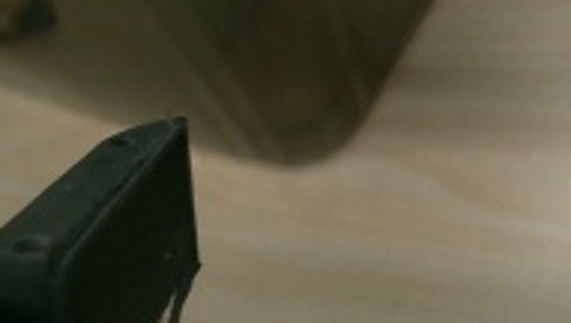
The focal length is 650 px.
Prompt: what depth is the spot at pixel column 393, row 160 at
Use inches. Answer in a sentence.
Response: In camera coordinates, the spot at pixel column 393, row 160 has a depth of 8.2 in.

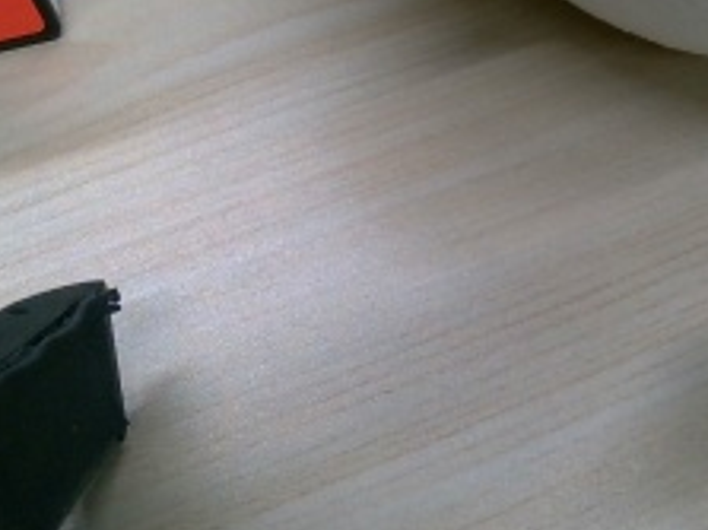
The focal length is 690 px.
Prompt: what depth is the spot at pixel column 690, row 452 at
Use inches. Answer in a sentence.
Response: In camera coordinates, the spot at pixel column 690, row 452 has a depth of 3.6 in.

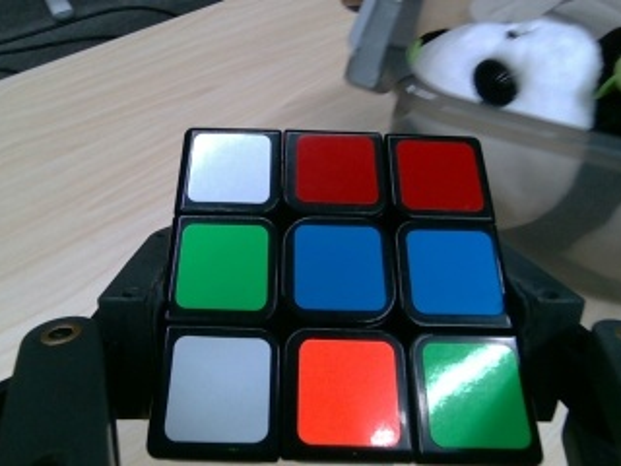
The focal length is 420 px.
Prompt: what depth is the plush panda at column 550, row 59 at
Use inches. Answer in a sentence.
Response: In camera coordinates, the plush panda at column 550, row 59 has a depth of 8.6 in.

